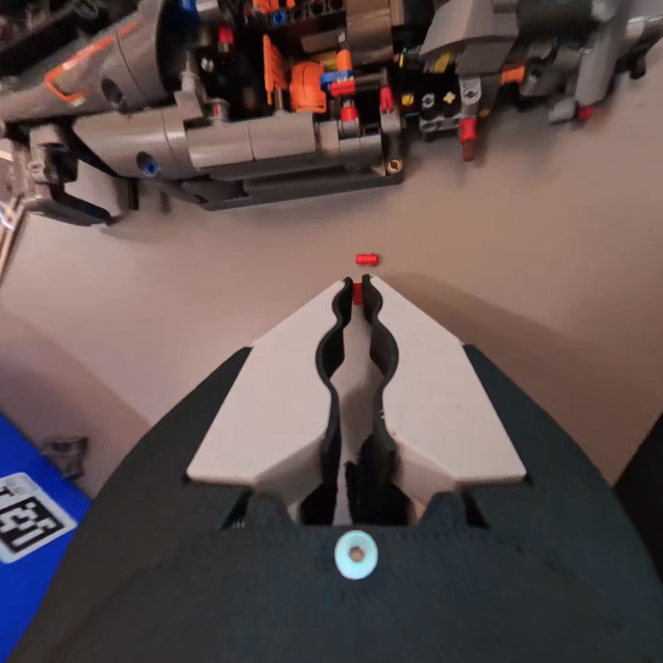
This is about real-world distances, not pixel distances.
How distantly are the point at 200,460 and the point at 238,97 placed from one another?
0.150 metres

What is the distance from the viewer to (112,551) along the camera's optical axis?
58 mm

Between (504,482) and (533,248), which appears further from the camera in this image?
(533,248)

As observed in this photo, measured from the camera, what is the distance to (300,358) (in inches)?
3.62

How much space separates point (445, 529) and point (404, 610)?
14 millimetres

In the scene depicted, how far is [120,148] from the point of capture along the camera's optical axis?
0.454 ft

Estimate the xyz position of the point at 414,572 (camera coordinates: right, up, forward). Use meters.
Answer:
(0.012, -0.033, 0.048)

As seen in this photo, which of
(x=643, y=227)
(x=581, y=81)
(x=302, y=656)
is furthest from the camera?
(x=643, y=227)

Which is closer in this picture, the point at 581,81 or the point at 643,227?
the point at 581,81

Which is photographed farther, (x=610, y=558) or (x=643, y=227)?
(x=643, y=227)

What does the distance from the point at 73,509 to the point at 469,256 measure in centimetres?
22.6

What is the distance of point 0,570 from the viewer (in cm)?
14.5

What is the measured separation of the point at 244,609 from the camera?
4.7 centimetres

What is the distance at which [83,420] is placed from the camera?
7.83 inches

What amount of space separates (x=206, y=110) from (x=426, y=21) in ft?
0.285

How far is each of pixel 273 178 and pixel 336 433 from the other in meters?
0.124

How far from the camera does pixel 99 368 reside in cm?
19.7

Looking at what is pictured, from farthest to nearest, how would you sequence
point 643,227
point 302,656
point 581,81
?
point 643,227
point 581,81
point 302,656

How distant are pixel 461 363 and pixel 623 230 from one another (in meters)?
0.113

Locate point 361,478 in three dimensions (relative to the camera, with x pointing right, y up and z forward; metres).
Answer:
(0.015, -0.067, 0.160)

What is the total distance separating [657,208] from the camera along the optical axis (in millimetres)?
130

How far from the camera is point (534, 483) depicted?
0.198 feet

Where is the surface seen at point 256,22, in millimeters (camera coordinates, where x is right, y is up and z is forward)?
(-29, 123, 133)
